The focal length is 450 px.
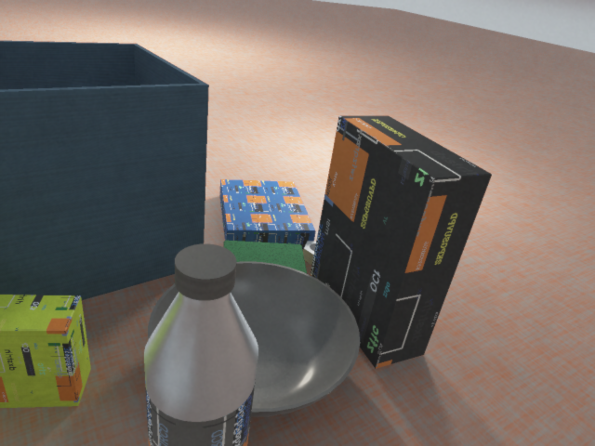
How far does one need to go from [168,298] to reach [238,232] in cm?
16.7

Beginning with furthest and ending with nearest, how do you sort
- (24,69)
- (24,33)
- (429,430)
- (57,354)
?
1. (24,33)
2. (24,69)
3. (429,430)
4. (57,354)

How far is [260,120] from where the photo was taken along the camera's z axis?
108.1 centimetres

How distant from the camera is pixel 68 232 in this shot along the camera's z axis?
16.85 inches

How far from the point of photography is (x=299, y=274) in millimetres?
486

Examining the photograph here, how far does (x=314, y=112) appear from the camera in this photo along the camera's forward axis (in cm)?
119.7

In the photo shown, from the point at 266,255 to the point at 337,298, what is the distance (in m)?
0.125

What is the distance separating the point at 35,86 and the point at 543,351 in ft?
2.143

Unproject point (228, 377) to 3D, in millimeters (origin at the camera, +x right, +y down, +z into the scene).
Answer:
(-36, 79, 230)

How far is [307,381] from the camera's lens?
1.336ft

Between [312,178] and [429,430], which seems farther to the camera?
[312,178]

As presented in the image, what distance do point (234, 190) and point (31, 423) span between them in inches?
15.83

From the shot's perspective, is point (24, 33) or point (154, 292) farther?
point (24, 33)

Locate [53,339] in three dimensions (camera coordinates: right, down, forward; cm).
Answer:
(-17.8, 8.5, 32.7)

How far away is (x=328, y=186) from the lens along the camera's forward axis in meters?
0.489

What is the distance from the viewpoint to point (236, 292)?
48.4 cm

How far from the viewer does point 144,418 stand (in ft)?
1.195
